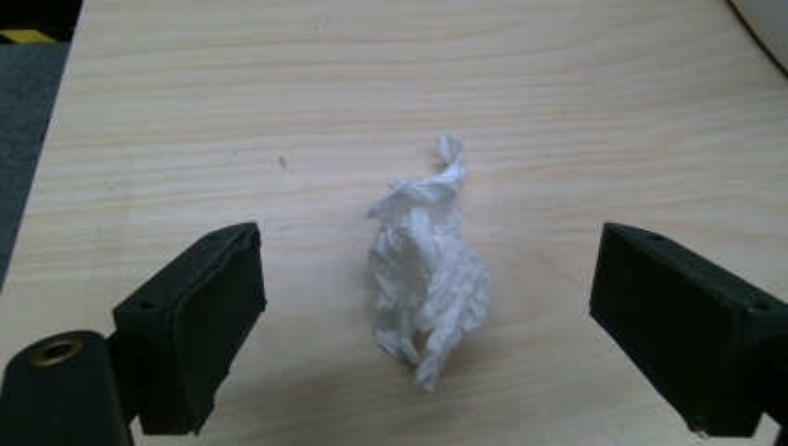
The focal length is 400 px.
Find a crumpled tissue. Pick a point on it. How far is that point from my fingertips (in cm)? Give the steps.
Where the fingertips would meet: at (430, 246), depth ≈ 11.2 cm
Crumpled tissue: at (426, 279), depth ≈ 11.0 cm
Forward = object depth - fingertip depth = 11.0 - 11.2 = -0.2 cm
Right of the fingertips ≈ -0.1 cm
Down from the fingertips ≈ 0.9 cm
Distance = √(forward² + right² + down²) = √((-0.2)² + (-0.1)² + 0.9²) = 0.9 cm
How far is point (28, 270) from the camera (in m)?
0.132
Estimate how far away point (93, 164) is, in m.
0.151
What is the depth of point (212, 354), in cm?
7.0
